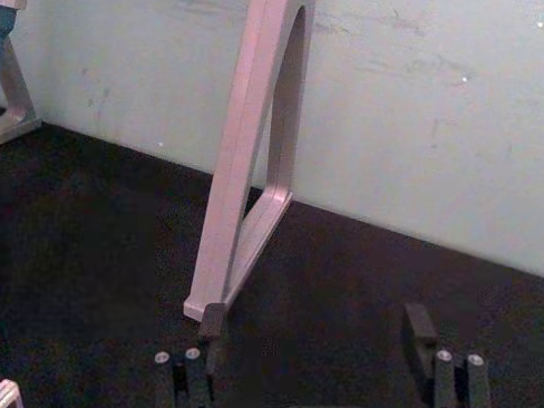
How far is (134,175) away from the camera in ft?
1.403

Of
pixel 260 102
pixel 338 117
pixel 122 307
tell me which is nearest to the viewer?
pixel 260 102

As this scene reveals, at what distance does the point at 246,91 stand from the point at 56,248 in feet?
0.636

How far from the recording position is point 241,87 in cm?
24.3

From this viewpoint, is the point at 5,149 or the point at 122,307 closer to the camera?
the point at 122,307

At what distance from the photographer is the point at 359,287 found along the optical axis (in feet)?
1.130

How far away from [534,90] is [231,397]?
309mm

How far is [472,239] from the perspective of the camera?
40.2 centimetres

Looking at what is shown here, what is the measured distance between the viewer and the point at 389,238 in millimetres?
402

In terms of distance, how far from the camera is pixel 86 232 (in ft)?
1.152

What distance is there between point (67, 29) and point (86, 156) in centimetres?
12.6

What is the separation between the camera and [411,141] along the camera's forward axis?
0.374m

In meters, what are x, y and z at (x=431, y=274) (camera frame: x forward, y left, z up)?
(0.368, -0.135, -0.060)

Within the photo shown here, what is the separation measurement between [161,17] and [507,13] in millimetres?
290

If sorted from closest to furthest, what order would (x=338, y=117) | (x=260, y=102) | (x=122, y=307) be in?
(x=260, y=102) < (x=122, y=307) < (x=338, y=117)

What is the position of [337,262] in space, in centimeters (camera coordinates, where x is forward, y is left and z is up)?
(36.4, -5.4, -4.8)

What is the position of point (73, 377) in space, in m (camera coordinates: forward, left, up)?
(0.253, 0.110, -0.096)

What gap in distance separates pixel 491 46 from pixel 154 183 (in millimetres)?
313

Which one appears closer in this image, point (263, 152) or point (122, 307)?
point (122, 307)

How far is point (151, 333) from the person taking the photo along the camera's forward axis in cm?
28.3

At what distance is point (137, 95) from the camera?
444 millimetres

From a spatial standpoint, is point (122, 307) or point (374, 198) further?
point (374, 198)

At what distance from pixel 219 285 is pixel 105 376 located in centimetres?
8.0
